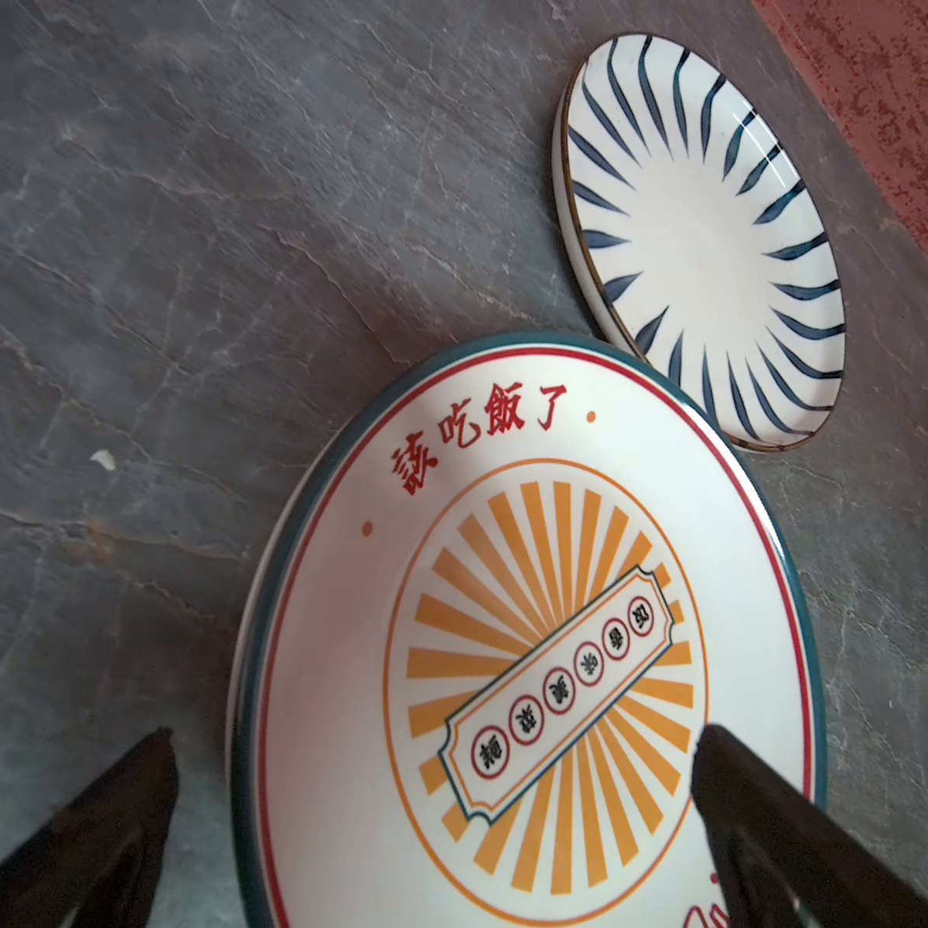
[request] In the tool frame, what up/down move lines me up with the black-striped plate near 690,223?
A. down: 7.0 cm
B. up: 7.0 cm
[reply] B.
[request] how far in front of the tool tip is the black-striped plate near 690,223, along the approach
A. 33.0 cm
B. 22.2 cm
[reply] B.
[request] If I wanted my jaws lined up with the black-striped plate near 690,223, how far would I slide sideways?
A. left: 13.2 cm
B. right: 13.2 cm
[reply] B.
